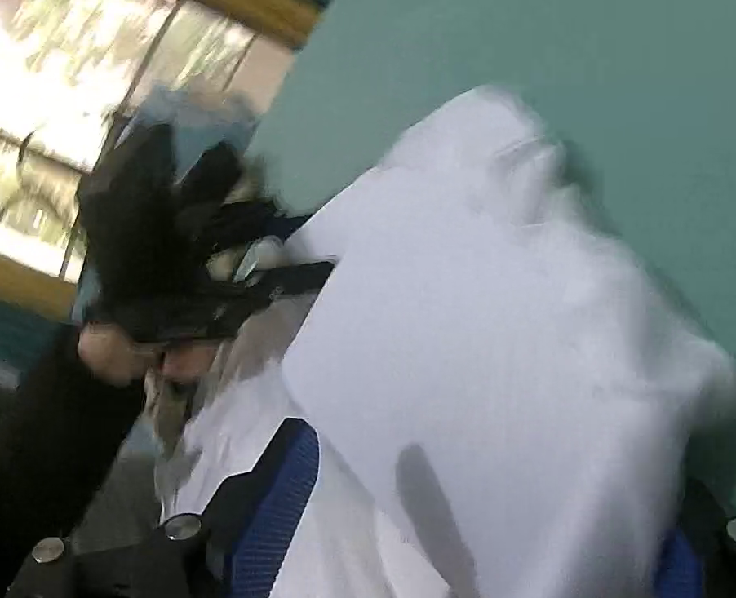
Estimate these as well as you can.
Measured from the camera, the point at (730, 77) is 3.7 inches away.
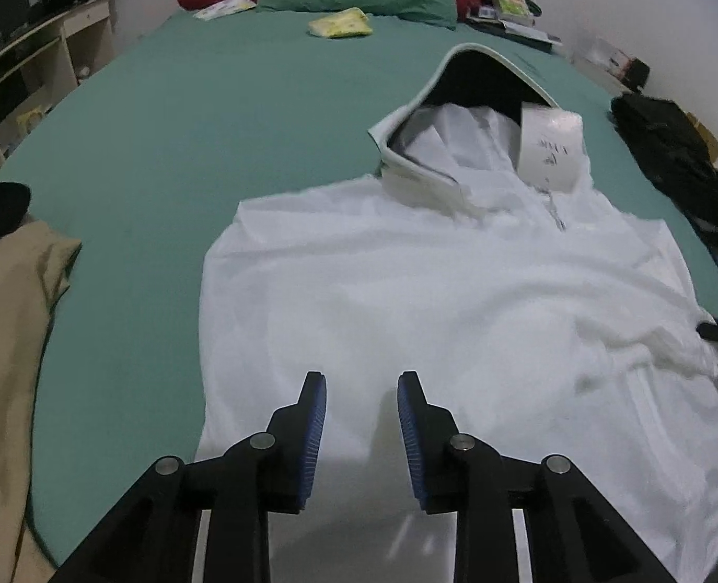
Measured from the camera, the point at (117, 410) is 5.0 inches away.
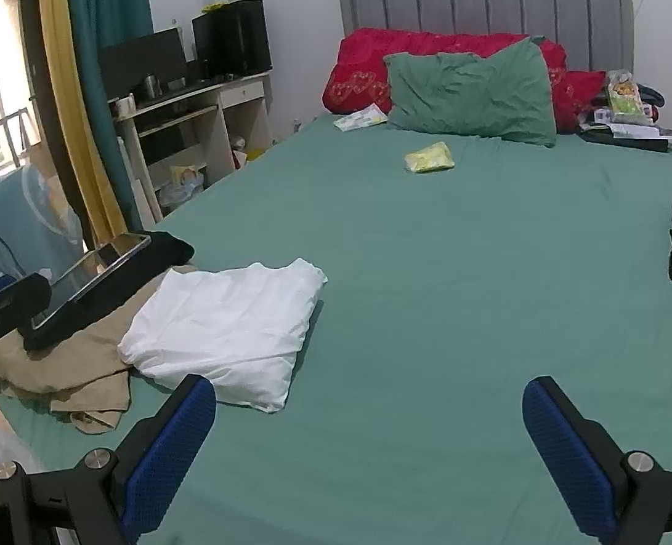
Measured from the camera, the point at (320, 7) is 65.0 inches away.
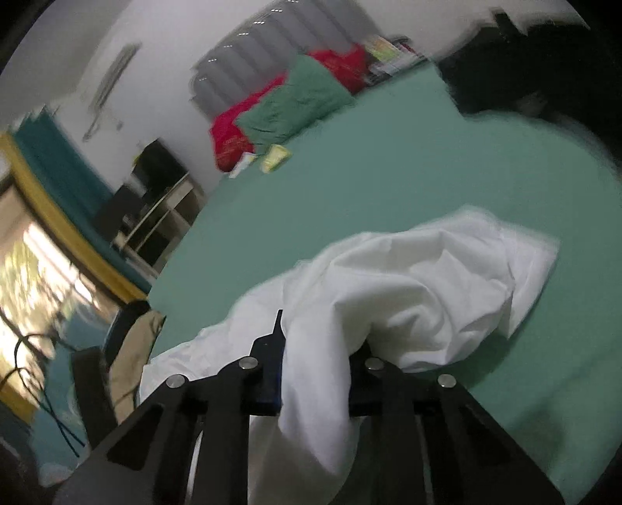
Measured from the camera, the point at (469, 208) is 7.4 inches away.
